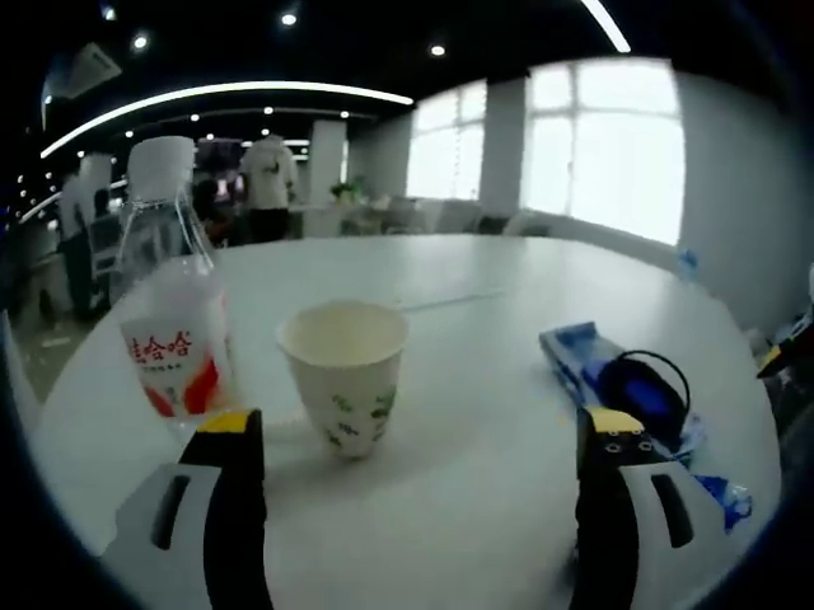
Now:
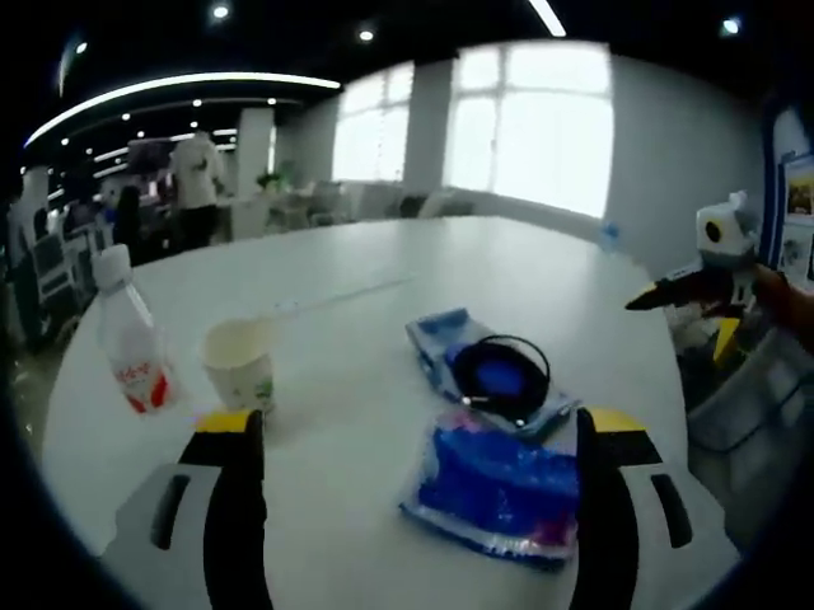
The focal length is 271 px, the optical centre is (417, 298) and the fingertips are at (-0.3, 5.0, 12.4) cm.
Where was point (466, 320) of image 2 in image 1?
[595, 336]
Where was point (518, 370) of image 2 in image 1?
[659, 391]
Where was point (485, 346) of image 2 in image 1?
[625, 362]
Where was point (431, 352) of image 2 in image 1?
[573, 367]
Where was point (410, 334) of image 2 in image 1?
[543, 346]
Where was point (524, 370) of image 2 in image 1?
[665, 392]
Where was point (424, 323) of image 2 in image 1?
[562, 334]
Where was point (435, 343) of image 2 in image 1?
[573, 358]
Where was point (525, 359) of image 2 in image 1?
[663, 380]
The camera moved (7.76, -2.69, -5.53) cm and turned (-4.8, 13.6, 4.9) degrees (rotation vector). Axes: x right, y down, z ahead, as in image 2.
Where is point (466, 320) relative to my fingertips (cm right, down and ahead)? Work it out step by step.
Match in image 1: (595, 336)
Lens distortion: too large to triangulate
Depth by eye ~ 37.6 cm
Right of the camera ~ 6.9 cm
Down from the camera ~ 3.2 cm
Offset = (right, down, depth) - fingertips = (6.9, 3.2, 37.6) - (-0.3, 5.0, 12.4) = (7.2, -1.8, 25.2) cm
Is that point where the fingertips would close? no
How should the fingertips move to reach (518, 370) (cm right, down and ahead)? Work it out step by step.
Match in image 1: (659, 391)
Lens distortion: too large to triangulate
Depth by eye ~ 28.3 cm
Right of the camera ~ 11.4 cm
Down from the camera ~ 8.1 cm
Offset = (right, down, depth) - fingertips = (11.4, 8.1, 28.3) - (-0.3, 5.0, 12.4) = (11.7, 3.1, 15.9) cm
Is that point where the fingertips would close? no
